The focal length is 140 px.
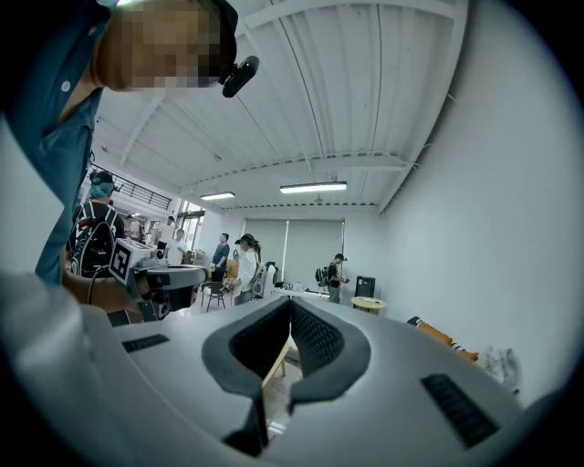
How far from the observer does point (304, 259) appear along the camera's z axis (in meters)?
3.954

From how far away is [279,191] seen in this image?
11.071 ft

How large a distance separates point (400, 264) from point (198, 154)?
426.8 cm

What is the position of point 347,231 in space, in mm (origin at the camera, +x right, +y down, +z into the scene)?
(1462, 22, 3578)

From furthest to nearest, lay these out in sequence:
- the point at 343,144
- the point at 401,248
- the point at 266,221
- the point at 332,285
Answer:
the point at 266,221 > the point at 332,285 > the point at 401,248 > the point at 343,144

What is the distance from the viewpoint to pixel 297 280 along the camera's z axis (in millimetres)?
3894

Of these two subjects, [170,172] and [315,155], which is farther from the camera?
[170,172]

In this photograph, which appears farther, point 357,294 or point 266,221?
point 266,221

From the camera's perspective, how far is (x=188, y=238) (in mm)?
5229

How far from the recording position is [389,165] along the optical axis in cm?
163.4

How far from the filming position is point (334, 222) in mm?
3876

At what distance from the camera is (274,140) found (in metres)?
1.769

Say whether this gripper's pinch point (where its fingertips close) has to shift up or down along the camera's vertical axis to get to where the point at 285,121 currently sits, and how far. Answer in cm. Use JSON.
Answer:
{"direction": "up", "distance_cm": 138.9}

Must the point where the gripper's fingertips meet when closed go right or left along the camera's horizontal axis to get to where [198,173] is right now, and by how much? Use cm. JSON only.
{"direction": "left", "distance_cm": 218.5}

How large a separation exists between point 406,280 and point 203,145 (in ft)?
13.317

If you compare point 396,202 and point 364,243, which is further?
point 364,243

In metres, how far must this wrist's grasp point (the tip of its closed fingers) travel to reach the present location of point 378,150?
2.282

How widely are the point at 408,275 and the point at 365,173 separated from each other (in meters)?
1.899

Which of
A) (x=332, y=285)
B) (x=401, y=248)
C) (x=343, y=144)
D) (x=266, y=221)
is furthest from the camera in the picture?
(x=266, y=221)

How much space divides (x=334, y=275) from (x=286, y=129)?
107.60 inches

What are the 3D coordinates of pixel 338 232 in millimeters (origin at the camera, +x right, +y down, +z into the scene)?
(1270, 49, 3780)

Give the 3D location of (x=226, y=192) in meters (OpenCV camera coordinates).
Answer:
(-1.504, -0.852, 2.895)

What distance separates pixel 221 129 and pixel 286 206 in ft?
9.746

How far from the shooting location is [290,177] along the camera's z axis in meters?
2.590

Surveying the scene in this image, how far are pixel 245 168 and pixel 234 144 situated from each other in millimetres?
628

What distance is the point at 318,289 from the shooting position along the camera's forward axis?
142.40 inches

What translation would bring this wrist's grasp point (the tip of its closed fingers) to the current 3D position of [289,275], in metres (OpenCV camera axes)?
(-0.093, 1.307, 3.885)
